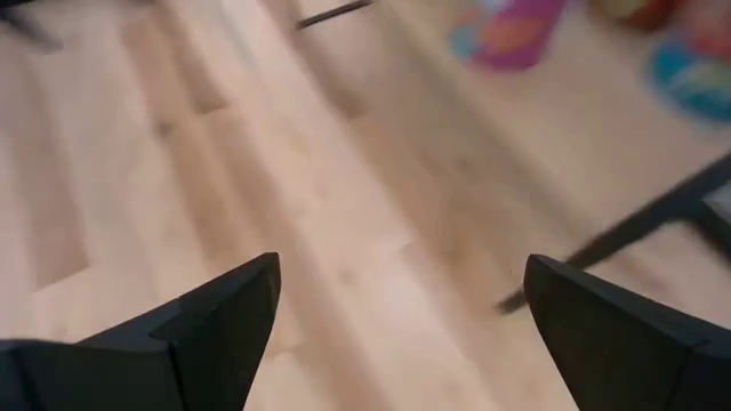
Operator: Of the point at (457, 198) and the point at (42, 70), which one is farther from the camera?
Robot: The point at (42, 70), it's more distant.
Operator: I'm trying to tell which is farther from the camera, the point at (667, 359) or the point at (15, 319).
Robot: The point at (15, 319) is further.
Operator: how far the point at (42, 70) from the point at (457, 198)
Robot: Best guess: 49.1 cm.
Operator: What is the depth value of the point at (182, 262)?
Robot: It's roughly 32.3 cm from the lens.
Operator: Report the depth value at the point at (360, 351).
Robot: It's roughly 29.2 cm from the lens.
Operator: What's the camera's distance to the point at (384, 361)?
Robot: Looks like 28.8 cm.
